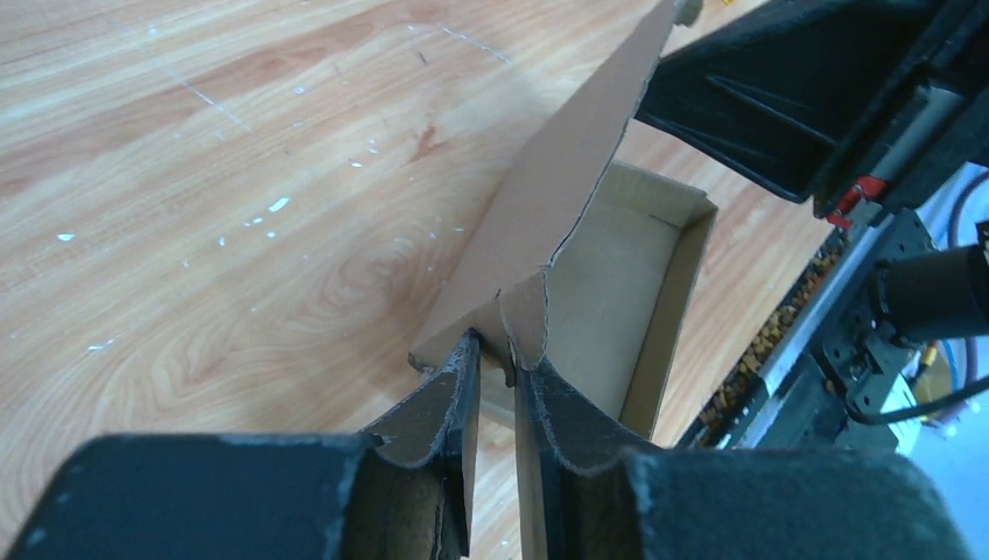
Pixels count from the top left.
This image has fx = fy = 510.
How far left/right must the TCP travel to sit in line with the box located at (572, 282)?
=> Right 3.6 centimetres.
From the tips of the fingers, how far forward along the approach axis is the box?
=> 8.2 centimetres.
